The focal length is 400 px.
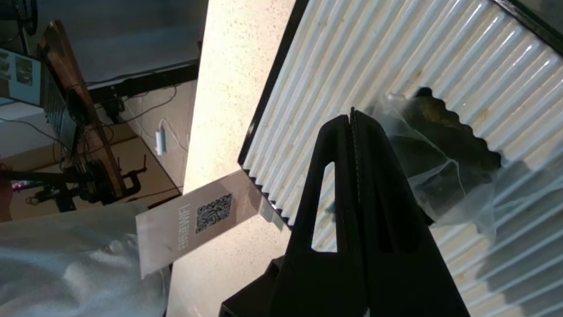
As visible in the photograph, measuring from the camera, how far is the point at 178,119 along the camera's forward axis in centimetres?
251.8

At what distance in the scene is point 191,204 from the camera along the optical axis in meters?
0.398

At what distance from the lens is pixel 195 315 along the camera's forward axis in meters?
0.890

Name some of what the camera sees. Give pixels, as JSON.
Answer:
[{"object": "tea bag", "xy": [445, 159]}]

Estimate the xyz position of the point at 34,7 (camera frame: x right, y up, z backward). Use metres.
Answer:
(-0.661, 0.407, -1.116)

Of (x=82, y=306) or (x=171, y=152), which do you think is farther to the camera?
(x=171, y=152)

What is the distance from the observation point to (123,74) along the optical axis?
5.605 ft

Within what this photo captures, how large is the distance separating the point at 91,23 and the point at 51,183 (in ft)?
1.958

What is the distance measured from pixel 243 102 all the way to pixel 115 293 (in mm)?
733

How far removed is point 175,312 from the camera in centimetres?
100.2

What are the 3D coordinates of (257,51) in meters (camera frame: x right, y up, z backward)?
(-0.022, 0.104, -0.386)

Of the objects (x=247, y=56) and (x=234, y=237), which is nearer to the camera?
(x=247, y=56)

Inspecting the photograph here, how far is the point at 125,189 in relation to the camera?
1242mm

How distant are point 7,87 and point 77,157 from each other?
31.5 centimetres

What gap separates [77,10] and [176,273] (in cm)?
103.0

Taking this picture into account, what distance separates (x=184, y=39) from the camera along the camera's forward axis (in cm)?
177.4

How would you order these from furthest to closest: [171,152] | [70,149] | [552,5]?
[171,152] > [70,149] > [552,5]

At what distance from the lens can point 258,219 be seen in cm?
52.4
